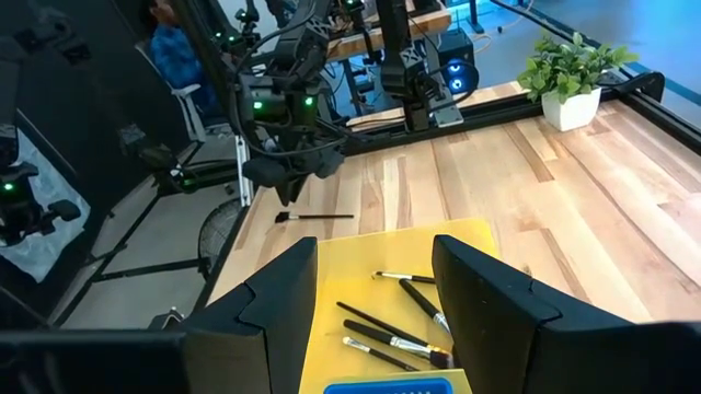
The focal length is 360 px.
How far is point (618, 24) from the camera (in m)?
3.090
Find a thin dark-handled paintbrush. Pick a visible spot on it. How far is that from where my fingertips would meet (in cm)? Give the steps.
Where the fingertips would meet: at (383, 254), depth: about 10.9 cm
Thin dark-handled paintbrush: at (439, 359), depth: about 36.1 cm
Ahead = object depth - fingertip depth = 36.1 - 10.9 = 25.2 cm
Right of the fingertips: about 8.2 cm
Down from the fingertips: about 15.0 cm
Straight-line distance = sqrt(ahead^2 + right^2 + down^2) = sqrt(25.2^2 + 8.2^2 + 15.0^2) = 30.5 cm
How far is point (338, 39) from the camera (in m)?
1.642
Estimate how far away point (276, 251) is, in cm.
58.6
